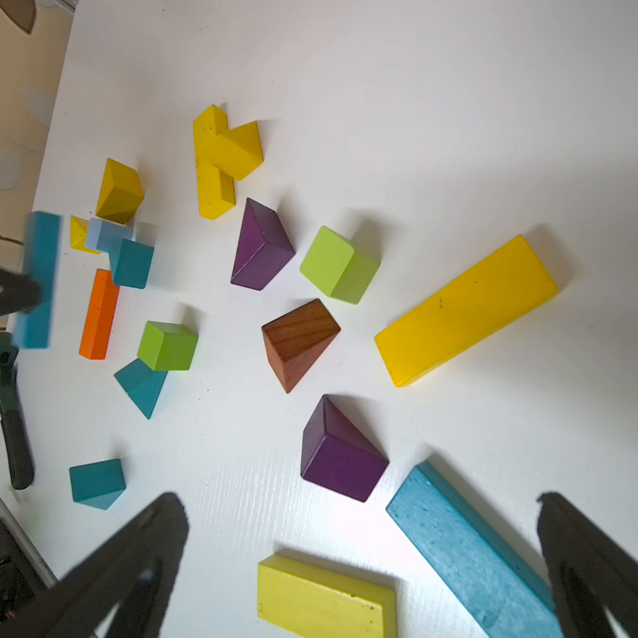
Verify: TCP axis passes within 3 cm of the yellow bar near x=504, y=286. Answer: no
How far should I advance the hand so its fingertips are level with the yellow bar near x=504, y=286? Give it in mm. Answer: 93 mm
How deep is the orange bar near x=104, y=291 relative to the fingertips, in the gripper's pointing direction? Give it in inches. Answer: 10.7 in
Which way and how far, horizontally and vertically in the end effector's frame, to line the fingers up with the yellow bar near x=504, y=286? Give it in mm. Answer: right 68 mm / up 23 mm
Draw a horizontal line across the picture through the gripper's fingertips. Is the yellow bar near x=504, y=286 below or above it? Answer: above
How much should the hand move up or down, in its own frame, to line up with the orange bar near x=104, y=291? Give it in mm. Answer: down 57 mm
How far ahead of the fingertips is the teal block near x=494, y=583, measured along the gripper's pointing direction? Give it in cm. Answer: 2.7 cm
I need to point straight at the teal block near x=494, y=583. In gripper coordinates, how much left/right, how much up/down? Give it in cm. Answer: right 5.9 cm / down 7.9 cm
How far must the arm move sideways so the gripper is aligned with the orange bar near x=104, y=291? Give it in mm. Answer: left 261 mm
